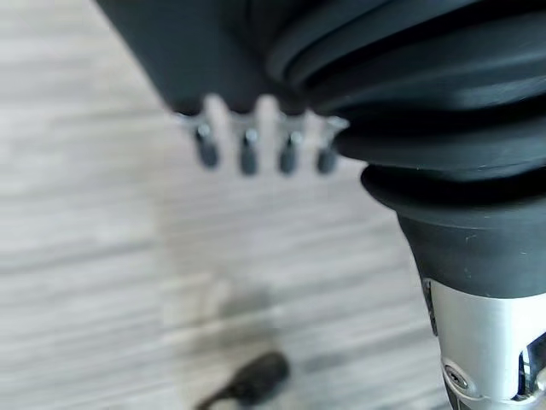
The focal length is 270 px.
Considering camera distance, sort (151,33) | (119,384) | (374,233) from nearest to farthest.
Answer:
1. (151,33)
2. (119,384)
3. (374,233)

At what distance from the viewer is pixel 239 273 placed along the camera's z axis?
0.531 m

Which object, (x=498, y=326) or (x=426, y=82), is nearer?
(x=426, y=82)

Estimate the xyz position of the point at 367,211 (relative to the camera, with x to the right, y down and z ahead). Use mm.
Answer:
(202, -20, 609)

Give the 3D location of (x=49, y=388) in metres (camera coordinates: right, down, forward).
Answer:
(-0.377, 0.275, 0.434)

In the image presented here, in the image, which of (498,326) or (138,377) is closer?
(498,326)

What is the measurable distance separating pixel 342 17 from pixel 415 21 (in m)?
0.016

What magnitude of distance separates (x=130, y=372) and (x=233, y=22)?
54.6 cm

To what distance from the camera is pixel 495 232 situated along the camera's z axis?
8.1 centimetres

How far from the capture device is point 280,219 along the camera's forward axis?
22.91 inches

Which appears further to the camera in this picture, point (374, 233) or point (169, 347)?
point (374, 233)

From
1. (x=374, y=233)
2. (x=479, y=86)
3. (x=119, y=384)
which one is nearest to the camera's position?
(x=479, y=86)

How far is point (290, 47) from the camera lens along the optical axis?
0.074 m

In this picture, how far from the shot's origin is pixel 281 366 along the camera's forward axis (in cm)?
48.1

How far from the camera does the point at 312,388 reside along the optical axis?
476 millimetres

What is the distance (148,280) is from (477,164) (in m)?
0.551

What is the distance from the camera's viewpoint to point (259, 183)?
0.610 meters

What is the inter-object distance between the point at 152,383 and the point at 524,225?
545 mm

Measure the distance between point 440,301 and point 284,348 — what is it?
17.14 inches

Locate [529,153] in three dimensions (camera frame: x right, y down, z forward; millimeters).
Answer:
(58, -15, 61)

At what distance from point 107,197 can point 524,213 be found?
25.62 inches

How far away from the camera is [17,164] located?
0.567 meters

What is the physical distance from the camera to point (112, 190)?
1.868 feet
